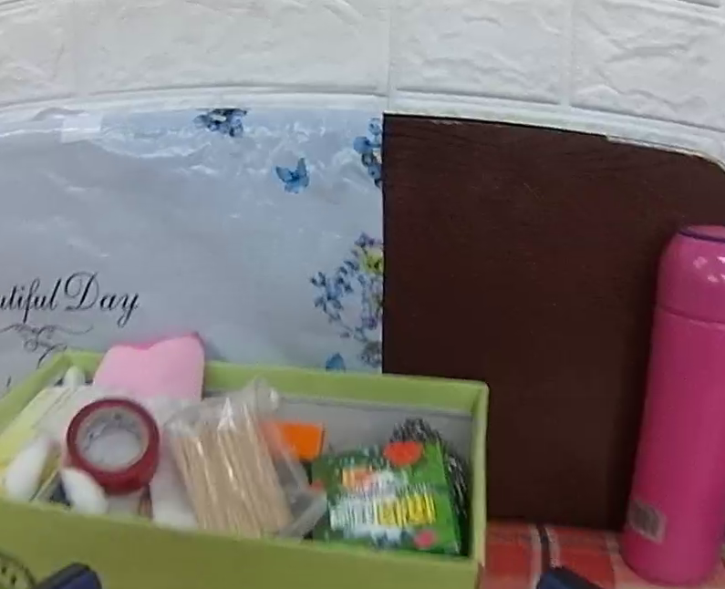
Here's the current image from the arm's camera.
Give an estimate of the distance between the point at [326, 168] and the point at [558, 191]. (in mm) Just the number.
129
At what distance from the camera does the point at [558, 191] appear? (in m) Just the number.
0.365
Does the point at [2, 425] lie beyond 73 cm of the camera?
no
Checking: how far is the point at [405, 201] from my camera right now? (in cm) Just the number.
38.0
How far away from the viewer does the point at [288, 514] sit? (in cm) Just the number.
28.3
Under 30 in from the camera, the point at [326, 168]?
yes
